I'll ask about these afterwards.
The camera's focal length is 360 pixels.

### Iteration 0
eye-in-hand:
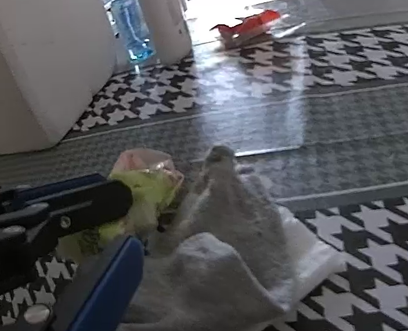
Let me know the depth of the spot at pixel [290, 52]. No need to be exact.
333 mm
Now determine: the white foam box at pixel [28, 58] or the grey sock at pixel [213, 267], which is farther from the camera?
the white foam box
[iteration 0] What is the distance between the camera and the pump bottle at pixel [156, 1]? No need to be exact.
354 mm
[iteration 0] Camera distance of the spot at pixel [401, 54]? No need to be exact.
272 mm

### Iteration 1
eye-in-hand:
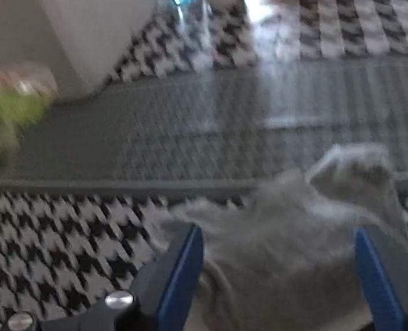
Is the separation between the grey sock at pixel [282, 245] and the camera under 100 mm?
no
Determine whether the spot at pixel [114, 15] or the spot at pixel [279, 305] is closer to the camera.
the spot at pixel [279, 305]

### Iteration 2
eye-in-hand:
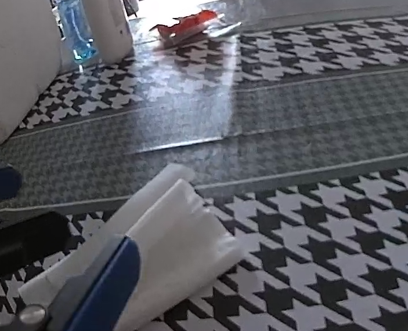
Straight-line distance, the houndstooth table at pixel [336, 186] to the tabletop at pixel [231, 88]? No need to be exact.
140 mm
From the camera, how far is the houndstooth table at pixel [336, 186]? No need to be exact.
190 mm
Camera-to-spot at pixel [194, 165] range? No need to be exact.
234 mm
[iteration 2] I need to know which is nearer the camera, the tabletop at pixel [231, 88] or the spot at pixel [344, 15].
the tabletop at pixel [231, 88]
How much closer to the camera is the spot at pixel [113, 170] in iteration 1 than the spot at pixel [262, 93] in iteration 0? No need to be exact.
55 mm
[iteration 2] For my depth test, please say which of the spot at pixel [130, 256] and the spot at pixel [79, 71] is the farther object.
the spot at pixel [79, 71]
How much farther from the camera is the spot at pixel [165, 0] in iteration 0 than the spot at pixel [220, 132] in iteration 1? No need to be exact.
130 mm
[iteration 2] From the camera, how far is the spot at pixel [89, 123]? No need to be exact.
315 mm
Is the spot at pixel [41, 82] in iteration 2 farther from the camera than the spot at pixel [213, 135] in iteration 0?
yes
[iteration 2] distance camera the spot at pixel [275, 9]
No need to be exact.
425 mm
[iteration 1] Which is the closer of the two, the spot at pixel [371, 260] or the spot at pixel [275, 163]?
the spot at pixel [371, 260]
